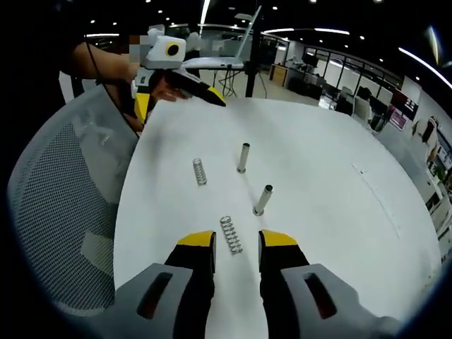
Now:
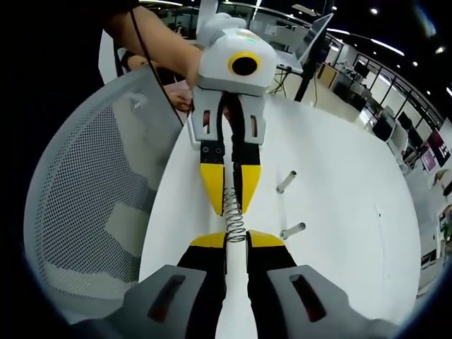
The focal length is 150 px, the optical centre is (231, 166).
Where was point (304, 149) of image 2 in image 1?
[260, 132]
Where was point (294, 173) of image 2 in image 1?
[247, 145]
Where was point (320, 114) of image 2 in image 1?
[272, 102]
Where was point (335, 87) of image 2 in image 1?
[288, 83]
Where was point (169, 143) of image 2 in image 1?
[128, 155]
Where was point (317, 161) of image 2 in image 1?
[276, 139]
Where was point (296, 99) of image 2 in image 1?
[246, 96]
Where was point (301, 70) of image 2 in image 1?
[241, 65]
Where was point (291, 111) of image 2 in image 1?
[241, 105]
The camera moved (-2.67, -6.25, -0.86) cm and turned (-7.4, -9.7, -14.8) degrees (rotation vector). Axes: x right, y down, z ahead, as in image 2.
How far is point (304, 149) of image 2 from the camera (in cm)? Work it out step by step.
In image 1: (260, 132)
Lens distortion: too large to triangulate
Depth by eye ~ 36.5 cm
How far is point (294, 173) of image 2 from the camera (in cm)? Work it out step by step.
In image 1: (247, 145)
Lens distortion: small
With the camera's turn undone = (247, 145) rotated by (7.4, 9.7, 14.8) degrees = (282, 132)
Disparity in y = 132 - 173 = -41 px
Pixels from centre = 132 - 166 = -34 px
Depth = (focal length * move down - pixels from centre * move ahead) / disparity = (150 * (-6.25) - (-34) * (-0.86)) / (-41) = (-937.5 - 29.24) / (-41) = -966.74 / (-41) = 23.6 cm
